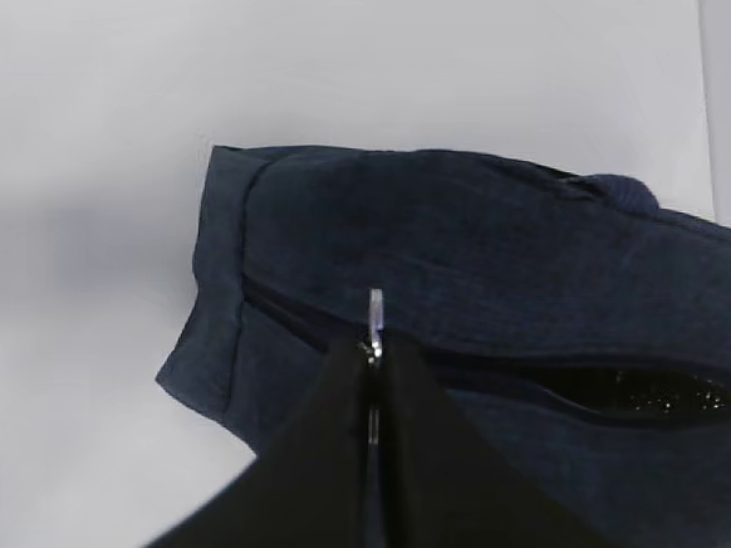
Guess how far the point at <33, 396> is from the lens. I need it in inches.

13

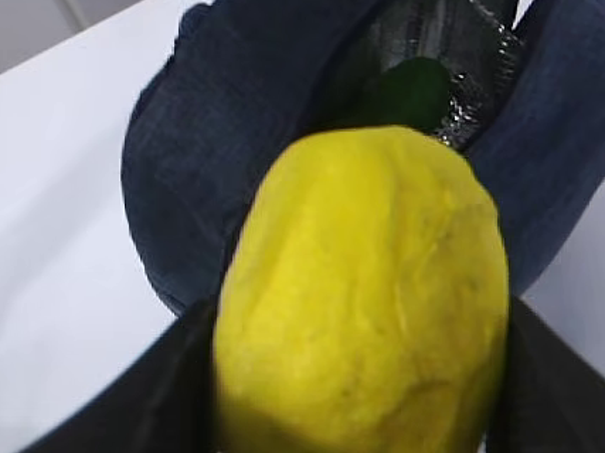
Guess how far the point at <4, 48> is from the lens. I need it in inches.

45

